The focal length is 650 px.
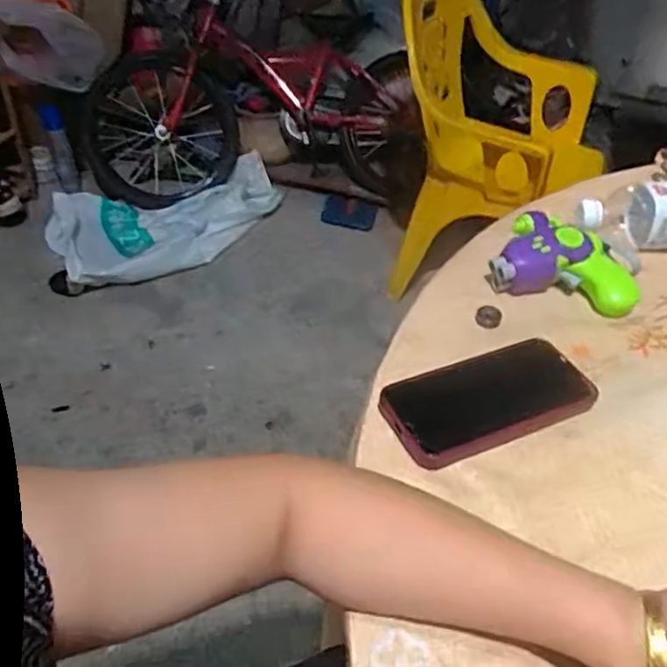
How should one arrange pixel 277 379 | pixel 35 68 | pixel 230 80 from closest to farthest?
pixel 277 379 → pixel 35 68 → pixel 230 80

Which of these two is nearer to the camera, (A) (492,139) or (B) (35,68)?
(A) (492,139)

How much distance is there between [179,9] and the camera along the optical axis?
1.72 metres

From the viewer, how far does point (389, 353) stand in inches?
21.00

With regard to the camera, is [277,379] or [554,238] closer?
[554,238]

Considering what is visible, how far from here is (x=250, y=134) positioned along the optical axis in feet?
6.28

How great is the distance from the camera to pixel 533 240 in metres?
0.59

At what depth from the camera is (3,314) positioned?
1.64m

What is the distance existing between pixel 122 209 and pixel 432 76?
88.8cm

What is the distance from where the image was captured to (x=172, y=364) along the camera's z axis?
151.1cm

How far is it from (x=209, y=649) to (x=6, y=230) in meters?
1.23

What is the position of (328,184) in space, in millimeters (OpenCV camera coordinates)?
(-15, -458, 1981)

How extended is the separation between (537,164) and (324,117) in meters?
0.79

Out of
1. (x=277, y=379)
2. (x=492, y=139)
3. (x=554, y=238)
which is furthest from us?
(x=277, y=379)

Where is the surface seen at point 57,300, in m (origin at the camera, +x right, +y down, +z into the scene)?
(-0.701, -0.083, 1.638)

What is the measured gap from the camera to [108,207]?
1.75 metres

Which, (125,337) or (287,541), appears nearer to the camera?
(287,541)

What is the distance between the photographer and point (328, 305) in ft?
5.58

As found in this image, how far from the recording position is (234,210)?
73.22 inches

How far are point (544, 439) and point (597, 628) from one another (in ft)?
0.58

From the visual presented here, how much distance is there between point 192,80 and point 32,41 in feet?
1.35

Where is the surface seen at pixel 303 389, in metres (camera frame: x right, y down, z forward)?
(-0.069, 0.129, 1.471)

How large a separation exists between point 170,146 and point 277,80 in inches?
14.48
